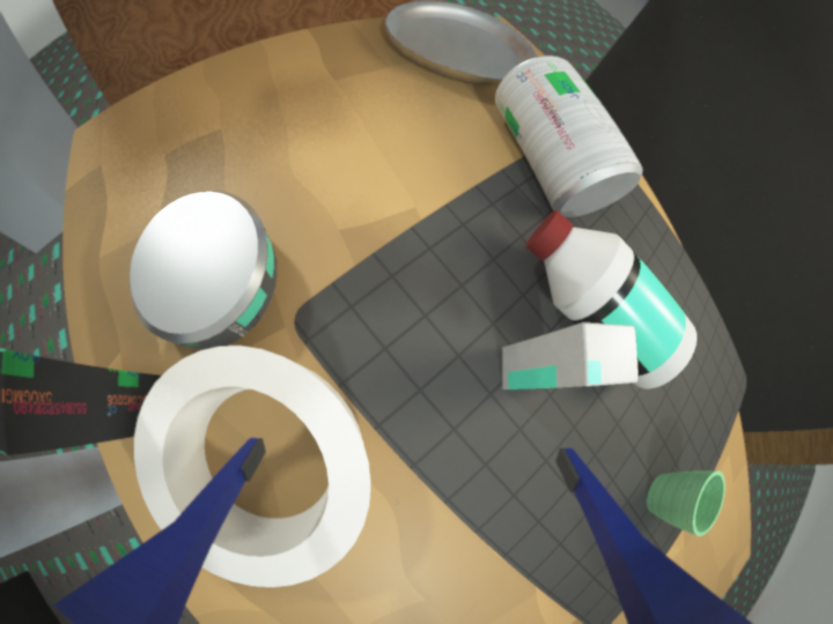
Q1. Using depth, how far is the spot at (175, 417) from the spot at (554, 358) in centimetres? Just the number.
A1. 17.0

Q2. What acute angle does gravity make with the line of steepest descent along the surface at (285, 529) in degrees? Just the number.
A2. 0

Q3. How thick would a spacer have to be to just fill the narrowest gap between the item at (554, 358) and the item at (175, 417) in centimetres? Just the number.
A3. 8.6

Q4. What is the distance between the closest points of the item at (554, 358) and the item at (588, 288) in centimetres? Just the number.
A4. 1.5

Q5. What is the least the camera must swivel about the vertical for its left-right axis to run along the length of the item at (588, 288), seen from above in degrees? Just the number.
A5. 38

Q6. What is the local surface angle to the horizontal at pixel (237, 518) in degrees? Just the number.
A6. 90

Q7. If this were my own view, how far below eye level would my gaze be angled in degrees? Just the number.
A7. 73

